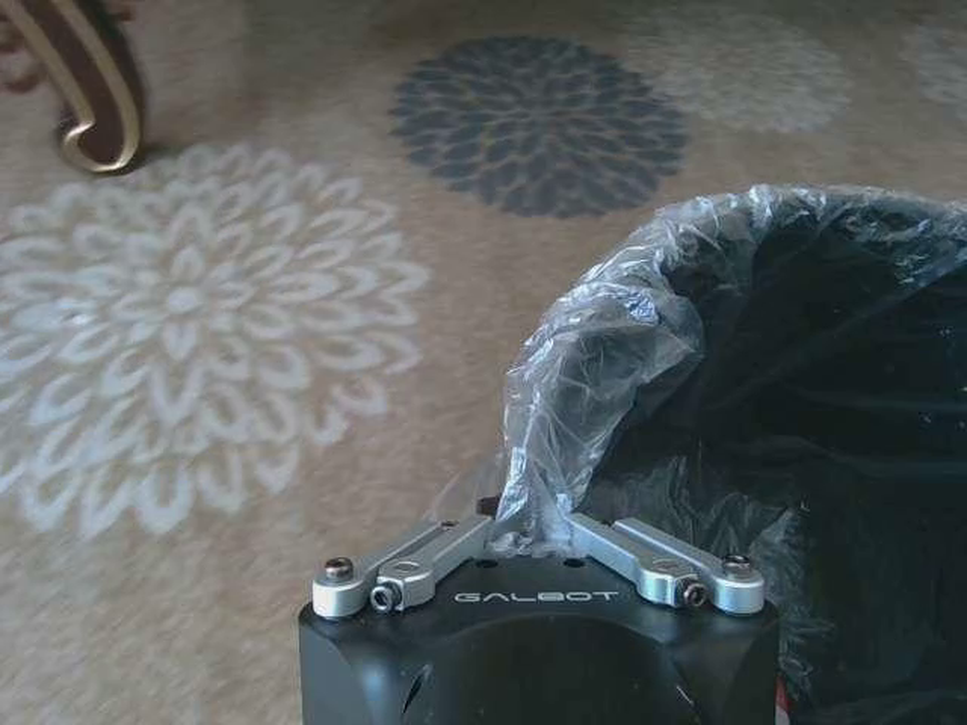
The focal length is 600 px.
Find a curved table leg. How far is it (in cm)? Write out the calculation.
Pixel: (94, 91)
Opposite edges: (55, 89), (130, 55)
Span in the image = √((130 - 55)² + (89 - 55)²) = 82 px
Physical span ≈ 7.8 cm
Distance from the camera = focal length · physical span / span in the image = 600 · 7.8 / 82 = 57.1 cm
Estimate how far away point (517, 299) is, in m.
0.586
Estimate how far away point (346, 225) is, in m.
0.622
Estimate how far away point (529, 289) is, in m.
0.595
